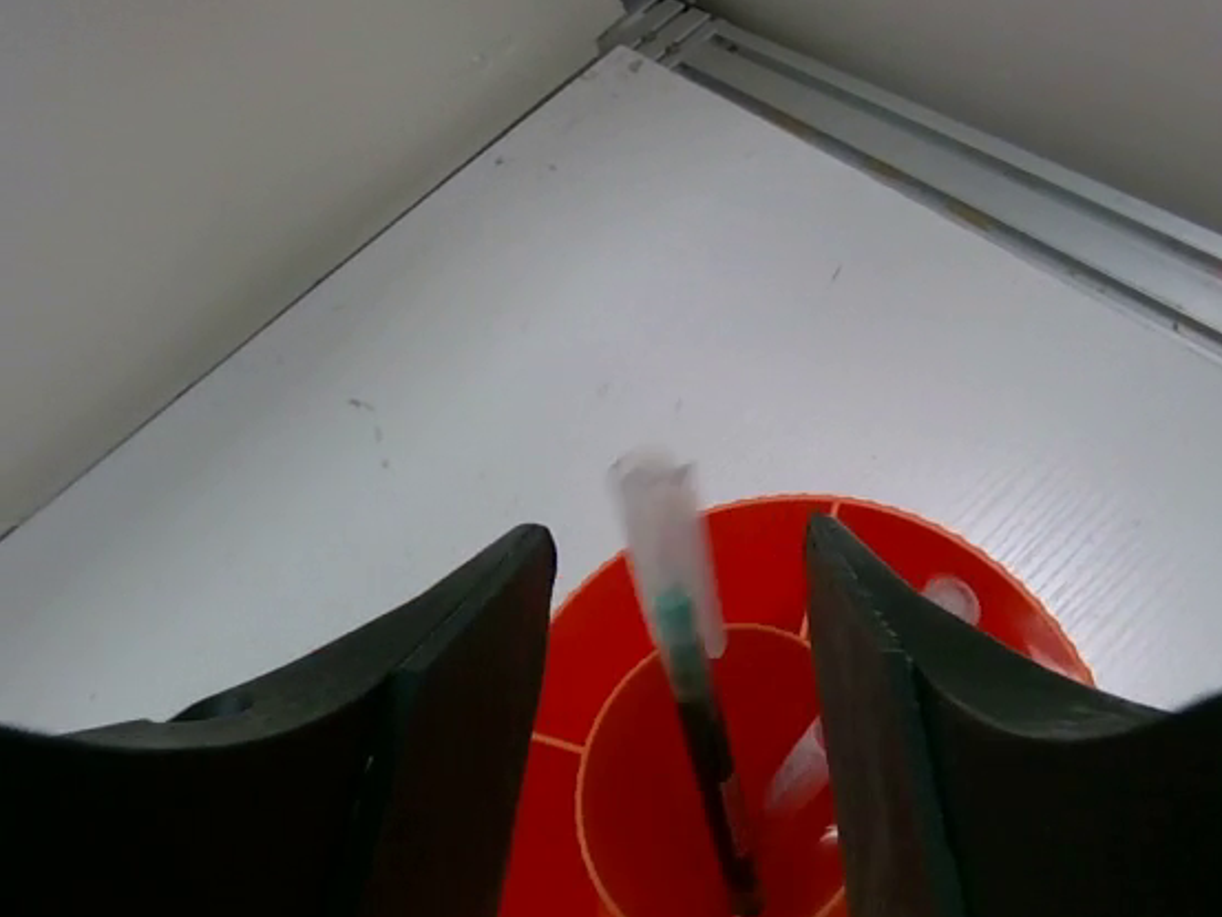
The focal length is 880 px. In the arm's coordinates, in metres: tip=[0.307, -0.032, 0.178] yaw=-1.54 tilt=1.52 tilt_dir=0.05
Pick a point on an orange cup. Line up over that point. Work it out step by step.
Orange cup: at (644, 834)
Going straight down, the gripper lands at: (776, 649)
Error right in the image: about -0.042 m
Error up in the image: about -0.029 m
Image right, in the arm's axes = (cos(yaw), sin(yaw)) = (cos(-1.54), sin(-1.54)) = (0.031, -1.000)
Image up, in the arm's axes = (-sin(yaw), cos(yaw)) = (1.000, 0.031)
Move = error right * image right + error up * image up = -0.042 * (0.031, -1.000) + (-0.029) * (1.000, 0.031) = (-0.030, 0.041) m
New position = tip + move = (0.307, -0.032) + (-0.030, 0.041) = (0.277, 0.009) m
Distance to move = sqrt((-0.030)^2 + 0.041^2) = 0.051 m
Lined up before moving (within 0.02 m)? 0.051 >= 0.02, so no
